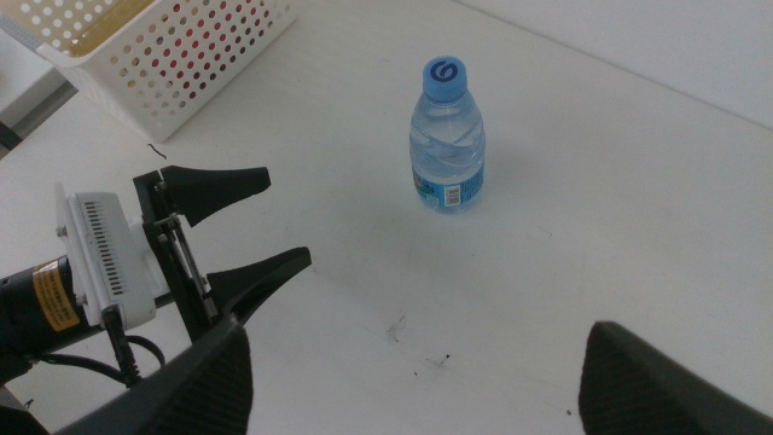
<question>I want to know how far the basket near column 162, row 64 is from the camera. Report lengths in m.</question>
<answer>0.543</answer>
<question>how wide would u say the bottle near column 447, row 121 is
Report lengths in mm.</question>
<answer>60</answer>
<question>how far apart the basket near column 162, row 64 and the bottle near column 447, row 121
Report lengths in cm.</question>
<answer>30.5</answer>
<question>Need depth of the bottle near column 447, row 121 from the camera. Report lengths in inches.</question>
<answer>16.4</answer>
